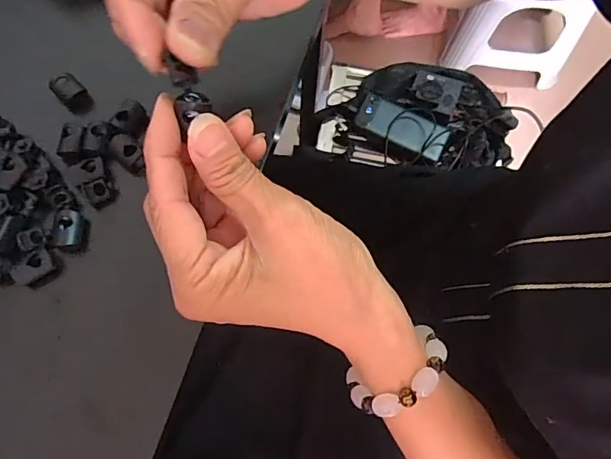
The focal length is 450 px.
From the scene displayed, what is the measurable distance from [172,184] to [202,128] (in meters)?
0.026

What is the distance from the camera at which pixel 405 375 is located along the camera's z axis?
20.5cm

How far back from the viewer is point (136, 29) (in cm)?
17.5

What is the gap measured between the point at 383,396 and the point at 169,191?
13.2cm

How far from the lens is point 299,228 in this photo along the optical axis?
180 mm

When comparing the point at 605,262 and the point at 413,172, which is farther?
the point at 413,172

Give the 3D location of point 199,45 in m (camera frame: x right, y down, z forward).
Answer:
(-0.041, -0.070, 0.173)

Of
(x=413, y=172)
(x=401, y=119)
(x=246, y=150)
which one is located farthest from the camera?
(x=401, y=119)

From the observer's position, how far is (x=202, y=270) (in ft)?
0.602

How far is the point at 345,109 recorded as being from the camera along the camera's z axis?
0.740 m

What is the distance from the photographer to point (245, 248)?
0.628 feet

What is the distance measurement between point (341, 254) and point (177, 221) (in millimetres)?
68

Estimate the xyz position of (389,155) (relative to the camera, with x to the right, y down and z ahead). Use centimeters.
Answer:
(13.9, -12.2, 74.7)

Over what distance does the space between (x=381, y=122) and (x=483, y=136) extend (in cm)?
15.7

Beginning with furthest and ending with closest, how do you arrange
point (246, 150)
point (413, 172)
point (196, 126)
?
1. point (413, 172)
2. point (246, 150)
3. point (196, 126)

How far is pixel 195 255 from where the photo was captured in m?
0.184

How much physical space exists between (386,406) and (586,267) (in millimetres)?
113

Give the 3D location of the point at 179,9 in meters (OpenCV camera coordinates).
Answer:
(-0.050, -0.086, 0.179)

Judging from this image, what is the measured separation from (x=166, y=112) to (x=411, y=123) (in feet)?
1.975

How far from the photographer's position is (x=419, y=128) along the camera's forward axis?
0.728m

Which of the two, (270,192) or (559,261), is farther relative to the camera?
(559,261)

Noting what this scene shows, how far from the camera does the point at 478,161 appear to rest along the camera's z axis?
69.1 cm

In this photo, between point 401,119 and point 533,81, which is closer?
point 401,119
